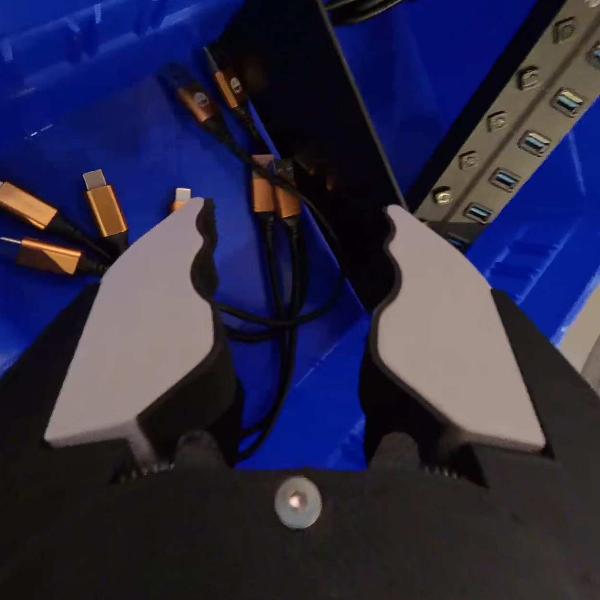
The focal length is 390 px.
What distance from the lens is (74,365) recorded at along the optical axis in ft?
0.239

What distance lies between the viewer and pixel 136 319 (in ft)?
0.267

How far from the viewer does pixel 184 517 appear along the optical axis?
5.3 centimetres

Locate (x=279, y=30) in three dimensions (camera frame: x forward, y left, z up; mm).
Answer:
(134, 8, 105)

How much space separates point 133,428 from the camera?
6.5 cm

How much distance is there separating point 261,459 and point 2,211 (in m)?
0.166

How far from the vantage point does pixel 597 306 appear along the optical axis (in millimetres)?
452

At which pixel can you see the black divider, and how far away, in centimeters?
(314, 94), 14.6 centimeters

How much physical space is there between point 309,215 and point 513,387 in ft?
0.545

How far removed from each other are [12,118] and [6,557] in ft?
0.425

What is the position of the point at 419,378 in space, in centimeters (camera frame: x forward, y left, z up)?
(7.3, -2.1, -1.3)

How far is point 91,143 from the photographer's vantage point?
157 millimetres

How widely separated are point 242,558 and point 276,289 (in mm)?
168

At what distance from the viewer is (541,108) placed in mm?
176

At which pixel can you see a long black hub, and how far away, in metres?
[534, 124], 0.181 metres

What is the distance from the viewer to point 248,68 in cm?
16.4

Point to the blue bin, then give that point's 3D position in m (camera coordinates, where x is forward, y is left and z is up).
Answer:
(44, 14), at (0.078, 0.059, 0.066)
